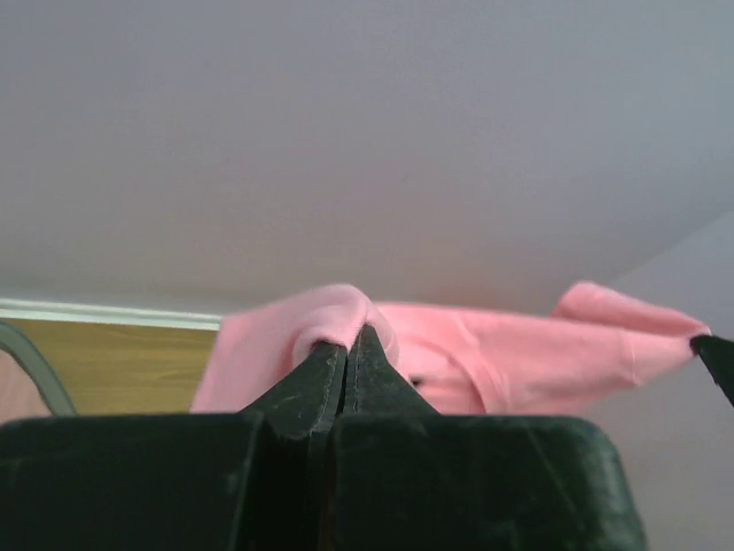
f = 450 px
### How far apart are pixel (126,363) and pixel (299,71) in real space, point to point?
I get 413 mm.

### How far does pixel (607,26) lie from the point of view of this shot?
Its depth is about 363 mm.

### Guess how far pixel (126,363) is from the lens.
It's roughly 549 mm from the lens.

